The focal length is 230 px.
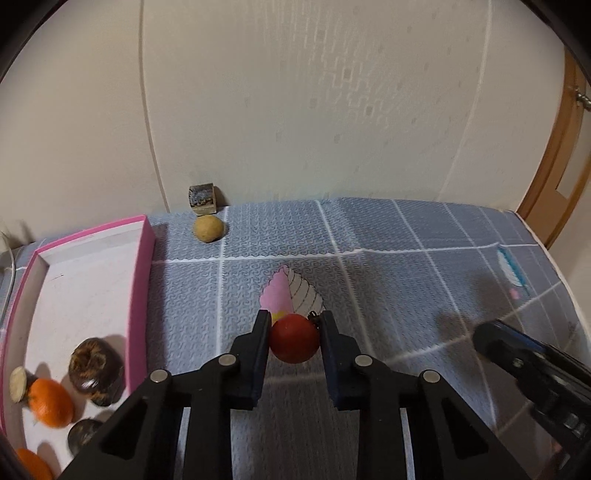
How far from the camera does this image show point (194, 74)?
141 millimetres

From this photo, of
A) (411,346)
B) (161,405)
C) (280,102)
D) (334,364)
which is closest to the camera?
(161,405)

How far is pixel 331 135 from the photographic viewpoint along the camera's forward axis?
21.4 cm

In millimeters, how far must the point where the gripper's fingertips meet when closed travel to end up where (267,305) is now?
40

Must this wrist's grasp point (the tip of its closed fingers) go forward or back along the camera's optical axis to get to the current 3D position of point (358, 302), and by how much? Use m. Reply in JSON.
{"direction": "forward", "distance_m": 0.043}

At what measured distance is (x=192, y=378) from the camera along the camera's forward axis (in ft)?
0.228

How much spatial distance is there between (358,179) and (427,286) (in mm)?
150

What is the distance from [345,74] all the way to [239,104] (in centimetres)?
10.8

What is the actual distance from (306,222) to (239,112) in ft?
0.434

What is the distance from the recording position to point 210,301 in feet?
0.538

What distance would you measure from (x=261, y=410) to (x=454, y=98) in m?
0.377

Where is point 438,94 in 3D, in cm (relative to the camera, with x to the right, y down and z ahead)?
(17.5, -19.7, 17.8)

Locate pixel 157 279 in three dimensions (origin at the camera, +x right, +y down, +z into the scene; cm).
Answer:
(-11.9, 1.9, 17.2)

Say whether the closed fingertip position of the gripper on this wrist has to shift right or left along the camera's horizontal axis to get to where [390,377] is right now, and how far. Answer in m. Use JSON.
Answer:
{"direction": "right", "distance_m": 0.034}

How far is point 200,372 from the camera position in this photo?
71 mm

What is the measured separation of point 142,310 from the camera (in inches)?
5.55

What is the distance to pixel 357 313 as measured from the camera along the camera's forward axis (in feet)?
0.547

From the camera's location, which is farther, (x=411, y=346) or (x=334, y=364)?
(x=411, y=346)

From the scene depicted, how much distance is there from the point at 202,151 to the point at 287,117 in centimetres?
9.3

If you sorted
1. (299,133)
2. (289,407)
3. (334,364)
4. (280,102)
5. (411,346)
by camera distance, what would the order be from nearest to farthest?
1. (334,364)
2. (289,407)
3. (411,346)
4. (280,102)
5. (299,133)

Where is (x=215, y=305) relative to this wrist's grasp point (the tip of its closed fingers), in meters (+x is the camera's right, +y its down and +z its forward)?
(-0.059, 0.002, 0.031)

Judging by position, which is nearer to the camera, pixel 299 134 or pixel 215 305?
pixel 215 305

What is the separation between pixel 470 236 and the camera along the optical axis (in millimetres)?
250

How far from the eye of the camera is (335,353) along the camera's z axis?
0.085m

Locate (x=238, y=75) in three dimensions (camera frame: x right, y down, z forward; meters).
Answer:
(-0.050, -0.165, 0.152)

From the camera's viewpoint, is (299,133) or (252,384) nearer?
(252,384)

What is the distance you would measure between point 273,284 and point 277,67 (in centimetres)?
19.6
